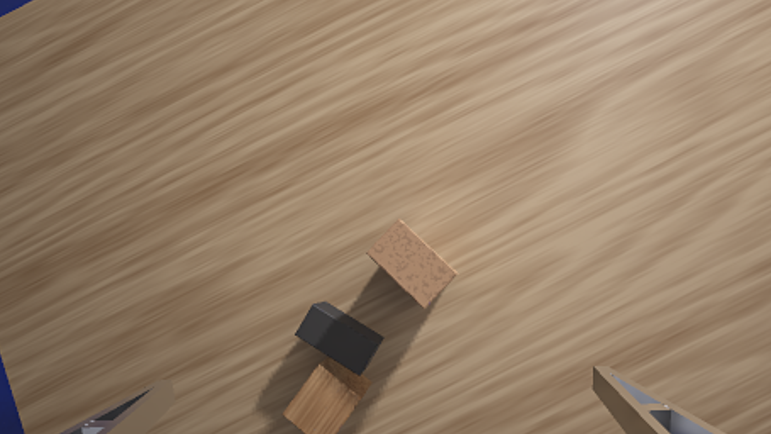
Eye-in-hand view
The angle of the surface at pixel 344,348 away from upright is 90 degrees.
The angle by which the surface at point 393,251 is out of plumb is 90 degrees.
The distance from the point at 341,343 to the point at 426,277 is 85mm.
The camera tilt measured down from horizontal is 78 degrees.
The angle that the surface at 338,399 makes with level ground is 0 degrees.
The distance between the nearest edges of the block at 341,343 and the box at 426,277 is 42mm.
